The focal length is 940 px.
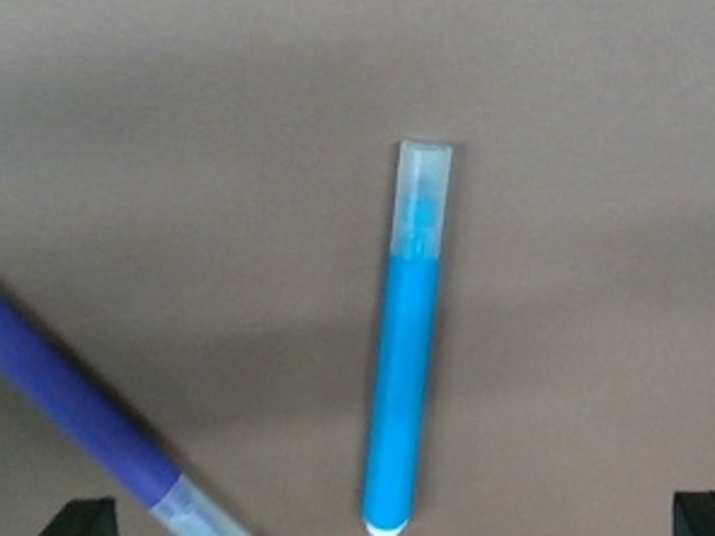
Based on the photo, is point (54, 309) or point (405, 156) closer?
point (405, 156)

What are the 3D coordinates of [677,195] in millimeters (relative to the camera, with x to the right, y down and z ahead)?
(99, -22, 282)

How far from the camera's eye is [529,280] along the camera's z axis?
296mm

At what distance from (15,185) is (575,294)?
0.178m

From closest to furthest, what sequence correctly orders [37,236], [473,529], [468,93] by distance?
1. [468,93]
2. [37,236]
3. [473,529]

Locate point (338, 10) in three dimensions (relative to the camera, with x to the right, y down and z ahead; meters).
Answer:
(-0.006, -0.076, 0.274)

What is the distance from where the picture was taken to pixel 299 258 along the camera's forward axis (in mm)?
301

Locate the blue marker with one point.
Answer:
(410, 343)

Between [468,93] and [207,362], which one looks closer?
[468,93]

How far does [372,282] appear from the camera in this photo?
0.989 ft

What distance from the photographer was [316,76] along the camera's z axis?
11.07 inches

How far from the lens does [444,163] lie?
0.282m

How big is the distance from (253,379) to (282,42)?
0.110m

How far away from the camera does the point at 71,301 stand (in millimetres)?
313

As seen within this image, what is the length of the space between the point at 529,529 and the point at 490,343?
7.0 cm

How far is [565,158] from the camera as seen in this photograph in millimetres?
282

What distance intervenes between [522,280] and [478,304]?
1.6 centimetres

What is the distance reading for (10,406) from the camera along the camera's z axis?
0.328 meters
